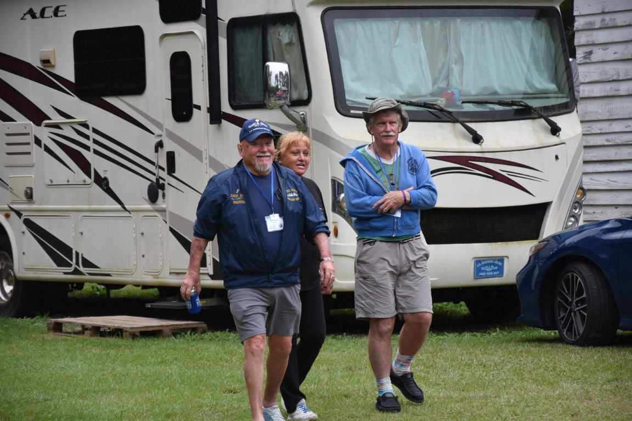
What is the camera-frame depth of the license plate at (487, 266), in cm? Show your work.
Edge pixels: (473, 268), (504, 267)
Actual span across the view ≈ 24.1 cm
Span in pixels = √((504 - 473)² + (268 - 267)²) = 31 px
Focal length ≈ 2750 px
Depth = focal length · actual span / span in pixels = 2750 · 24.1 / 31 = 2137.9 cm
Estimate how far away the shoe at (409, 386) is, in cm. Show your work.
Edge pixels: (391, 369), (423, 401)
Actual span across the view ≈ 27.1 cm
Span in pixels = √((423 - 391)² + (401 - 369)²) = 45 px
Depth = focal length · actual span / span in pixels = 2750 · 27.1 / 45 = 1656.1 cm
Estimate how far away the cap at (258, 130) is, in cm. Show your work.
Edge pixels: (239, 137), (272, 131)
Actual span across the view ≈ 18.5 cm
Span in pixels = √((272 - 239)² + (137 - 131)²) = 34 px
Depth = focal length · actual span / span in pixels = 2750 · 18.5 / 34 = 1496.3 cm
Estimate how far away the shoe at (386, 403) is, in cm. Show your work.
Edge pixels: (375, 404), (400, 404)
Actual span across the view ≈ 14.4 cm
Span in pixels = 400 - 375 = 25 px
Depth = focal length · actual span / span in pixels = 2750 · 14.4 / 25 = 1584.0 cm
